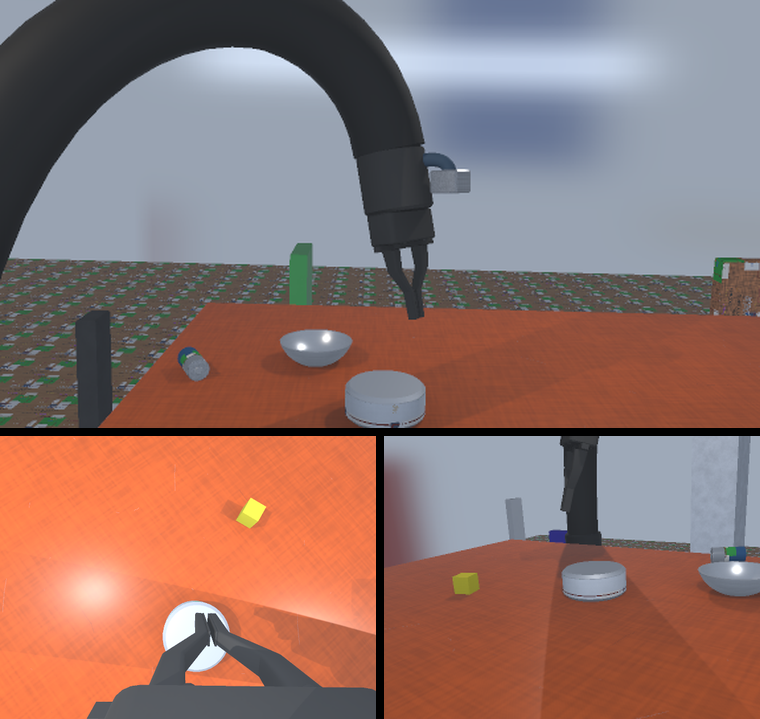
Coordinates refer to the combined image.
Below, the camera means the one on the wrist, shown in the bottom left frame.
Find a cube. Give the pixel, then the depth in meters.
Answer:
(250, 513), 0.229 meters

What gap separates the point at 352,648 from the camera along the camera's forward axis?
24.8 centimetres

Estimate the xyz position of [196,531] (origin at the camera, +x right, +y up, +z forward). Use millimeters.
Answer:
(13, 71, 247)

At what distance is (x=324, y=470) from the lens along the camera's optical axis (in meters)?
0.274

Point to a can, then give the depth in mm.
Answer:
[185,627], 198 mm

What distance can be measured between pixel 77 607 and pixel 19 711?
0.147 metres

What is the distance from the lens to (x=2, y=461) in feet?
0.767

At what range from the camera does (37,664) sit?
212mm

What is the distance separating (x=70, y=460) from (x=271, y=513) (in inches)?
12.86

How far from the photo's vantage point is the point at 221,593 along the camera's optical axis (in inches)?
9.48

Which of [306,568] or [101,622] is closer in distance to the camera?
[101,622]

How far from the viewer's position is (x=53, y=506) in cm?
23.3

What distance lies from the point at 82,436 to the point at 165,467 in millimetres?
139

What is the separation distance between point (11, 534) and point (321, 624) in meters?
0.477

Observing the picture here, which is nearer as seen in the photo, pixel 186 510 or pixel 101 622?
pixel 101 622

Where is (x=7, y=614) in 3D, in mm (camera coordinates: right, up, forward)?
(-250, -51, 215)

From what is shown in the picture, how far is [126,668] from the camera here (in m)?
0.221

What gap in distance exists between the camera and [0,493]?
0.229 meters
